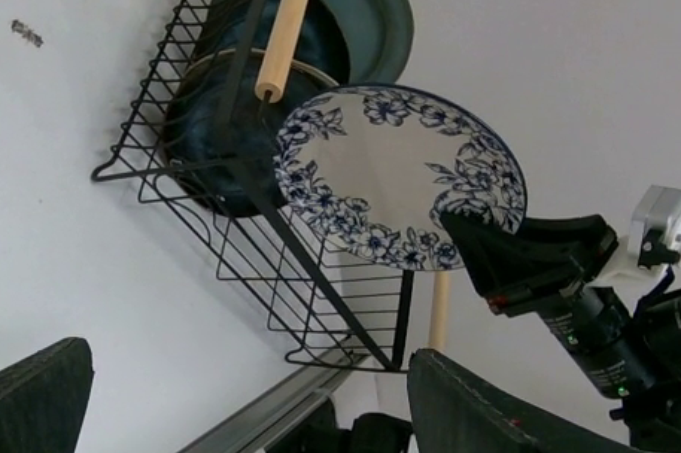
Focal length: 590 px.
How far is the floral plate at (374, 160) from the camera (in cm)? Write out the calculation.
True span ≈ 20.2 cm
Edge pixels: (279, 147), (525, 208)
Span in the image = sqrt((525 - 279)^2 + (208 - 147)^2) = 253 px
Distance from the camera = focal length * true span / span in the image = 590 * 20.2 / 253 = 47.1 cm
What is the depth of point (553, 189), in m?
0.854
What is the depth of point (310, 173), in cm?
51.2
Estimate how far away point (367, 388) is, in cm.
102.1
